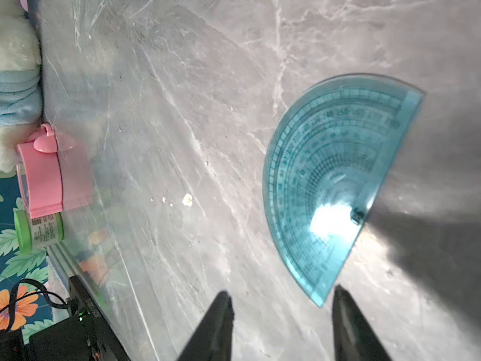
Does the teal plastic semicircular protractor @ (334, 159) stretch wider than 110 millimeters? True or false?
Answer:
false
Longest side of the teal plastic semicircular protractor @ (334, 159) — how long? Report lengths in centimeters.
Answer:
9.2
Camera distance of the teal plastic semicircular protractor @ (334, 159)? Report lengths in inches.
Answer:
4.7
